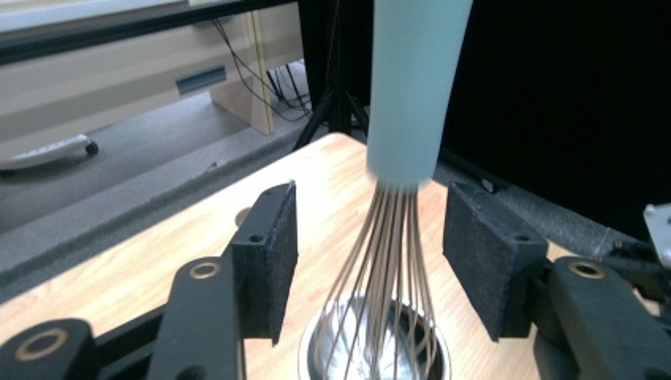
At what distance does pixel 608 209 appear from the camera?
107.3 cm

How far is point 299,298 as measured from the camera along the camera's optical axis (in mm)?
387

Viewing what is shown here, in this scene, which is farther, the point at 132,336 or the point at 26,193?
the point at 26,193

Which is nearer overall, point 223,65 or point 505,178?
point 505,178

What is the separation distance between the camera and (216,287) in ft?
0.194

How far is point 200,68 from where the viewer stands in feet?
4.355

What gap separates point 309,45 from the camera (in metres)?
1.286

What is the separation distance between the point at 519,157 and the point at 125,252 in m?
1.185

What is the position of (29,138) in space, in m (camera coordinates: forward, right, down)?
(1.073, -0.965, -0.163)

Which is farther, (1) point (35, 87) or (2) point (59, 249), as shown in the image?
(2) point (59, 249)

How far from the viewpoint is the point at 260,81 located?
1521mm

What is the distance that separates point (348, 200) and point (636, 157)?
938 mm

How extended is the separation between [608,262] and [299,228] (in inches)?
13.11

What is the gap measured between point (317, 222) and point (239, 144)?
1.263 m

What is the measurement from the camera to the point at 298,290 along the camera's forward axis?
39.3 cm

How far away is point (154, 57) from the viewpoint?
47.36 inches

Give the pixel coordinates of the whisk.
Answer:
[380,357]

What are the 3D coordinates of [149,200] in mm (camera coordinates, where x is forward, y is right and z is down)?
(1348, -734, 39)
